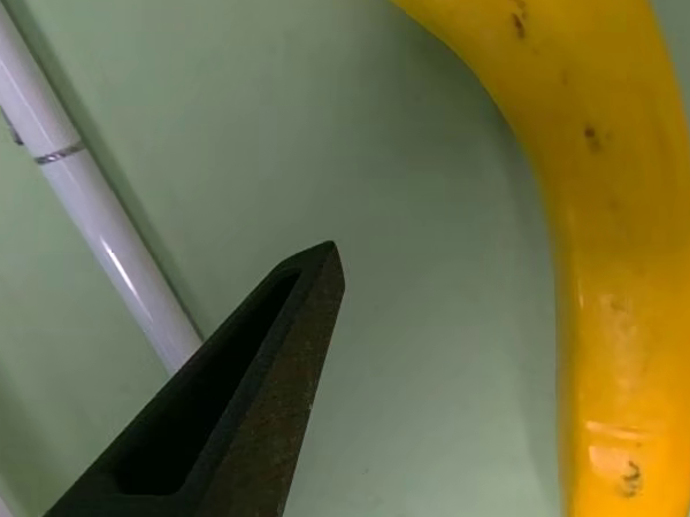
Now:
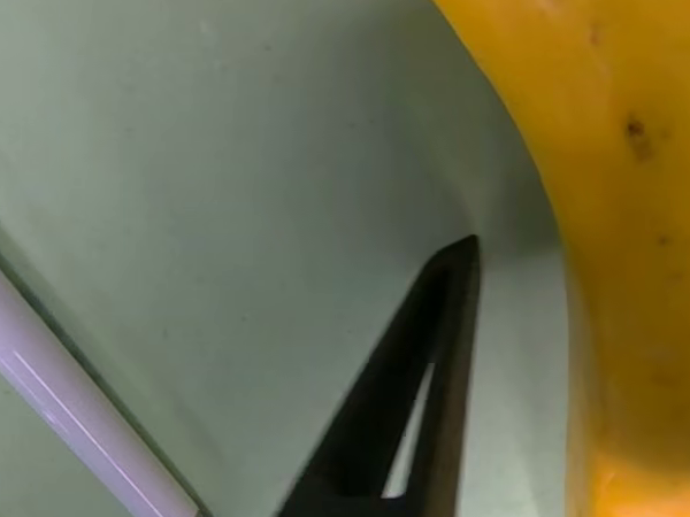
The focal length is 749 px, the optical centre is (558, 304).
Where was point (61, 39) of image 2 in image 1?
[216, 98]
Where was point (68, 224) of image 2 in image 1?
[203, 225]
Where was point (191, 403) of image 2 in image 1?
hidden
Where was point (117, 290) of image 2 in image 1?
[231, 275]
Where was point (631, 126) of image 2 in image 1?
[587, 136]
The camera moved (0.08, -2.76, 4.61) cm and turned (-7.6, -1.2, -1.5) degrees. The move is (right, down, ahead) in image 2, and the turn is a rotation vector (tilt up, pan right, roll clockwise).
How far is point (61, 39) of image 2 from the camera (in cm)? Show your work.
In image 1: (216, 98)
Lens distortion: small
With the camera's turn undone = (216, 98) rotated by (7.6, 1.2, 1.5) degrees = (226, -20)
Disparity in x = 226 − 61 = 165 px
Pixels from centre = 226 − 558 = -332 px
Depth = (focal length × move right − pixels from centre × move ahead) / disparity = (749 × 0.08 − (-332) × 4.61) / 165 = (59.92 − (-1530.52)) / 165 = 1590.44 / 165 = 9.6 cm
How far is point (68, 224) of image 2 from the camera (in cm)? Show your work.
In image 1: (203, 225)
Lens distortion: small
With the camera's turn undone = (203, 225) rotated by (7.6, 1.2, 1.5) degrees = (217, 114)
Disparity in x = 217 − 68 = 149 px
Pixels from centre = 217 − 558 = -341 px
Depth = (focal length × move right − pixels from centre × move ahead) / disparity = (749 × 0.08 − (-341) × 4.61) / 149 = (59.92 − (-1572.01)) / 149 = 1631.93 / 149 = 11.0 cm
